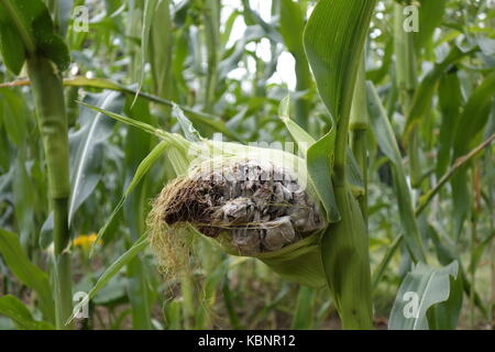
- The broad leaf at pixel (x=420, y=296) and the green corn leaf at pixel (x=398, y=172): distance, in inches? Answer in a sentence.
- A straight line from the broad leaf at pixel (x=420, y=296) to the green corn leaf at pixel (x=398, y=172) would be 7.0 inches long.
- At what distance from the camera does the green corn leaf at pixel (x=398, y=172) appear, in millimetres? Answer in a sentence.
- The range from the camera to the green corn leaf at pixel (x=398, y=172) is 1035 millimetres.
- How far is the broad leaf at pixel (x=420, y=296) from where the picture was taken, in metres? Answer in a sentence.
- Along the camera's viewing axis, the broad leaf at pixel (x=420, y=296) is 0.946 metres out.
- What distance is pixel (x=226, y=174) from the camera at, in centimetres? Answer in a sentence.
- Along the camera's viewing axis, pixel (x=226, y=174) is 77.6 centimetres out.
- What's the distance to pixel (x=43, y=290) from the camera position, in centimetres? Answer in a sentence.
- The z-distance from the camera to pixel (x=43, y=290) is 118.9 centimetres.
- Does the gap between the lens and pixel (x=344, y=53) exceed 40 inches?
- no
